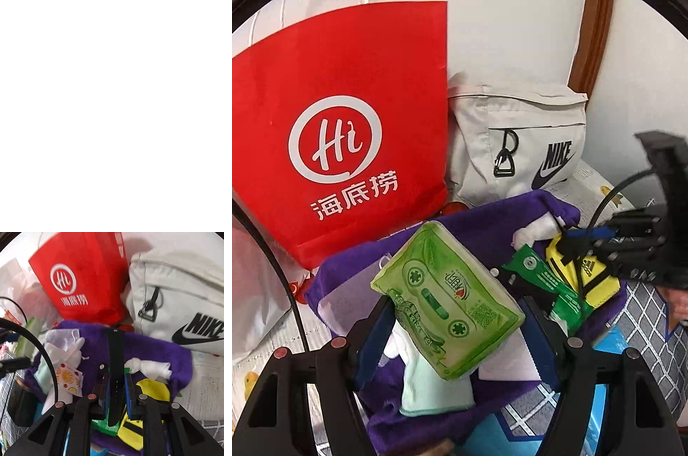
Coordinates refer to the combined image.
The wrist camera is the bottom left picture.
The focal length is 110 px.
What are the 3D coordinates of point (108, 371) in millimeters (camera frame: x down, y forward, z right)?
(53, 202, -6)

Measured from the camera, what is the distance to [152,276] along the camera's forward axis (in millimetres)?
143

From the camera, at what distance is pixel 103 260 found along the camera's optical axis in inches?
5.58

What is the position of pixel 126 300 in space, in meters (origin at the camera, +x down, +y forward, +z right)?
(-0.096, 0.221, 0.032)

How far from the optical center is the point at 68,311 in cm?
29.5

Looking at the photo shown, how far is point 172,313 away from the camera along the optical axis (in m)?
0.152

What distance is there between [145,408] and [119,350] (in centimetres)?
6.8

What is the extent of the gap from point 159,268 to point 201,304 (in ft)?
0.300

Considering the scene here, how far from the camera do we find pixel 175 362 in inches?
6.26

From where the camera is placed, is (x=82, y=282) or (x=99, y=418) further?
(x=82, y=282)

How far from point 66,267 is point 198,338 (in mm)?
298

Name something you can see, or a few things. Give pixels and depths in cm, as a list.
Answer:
- black watch strap (115,359): 11.7 cm

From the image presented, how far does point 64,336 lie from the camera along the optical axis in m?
0.268

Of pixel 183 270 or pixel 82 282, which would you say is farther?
pixel 82 282

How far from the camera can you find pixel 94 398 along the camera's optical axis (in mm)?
75

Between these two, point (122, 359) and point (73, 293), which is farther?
point (73, 293)

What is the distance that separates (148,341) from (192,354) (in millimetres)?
111

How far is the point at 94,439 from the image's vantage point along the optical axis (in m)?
0.111
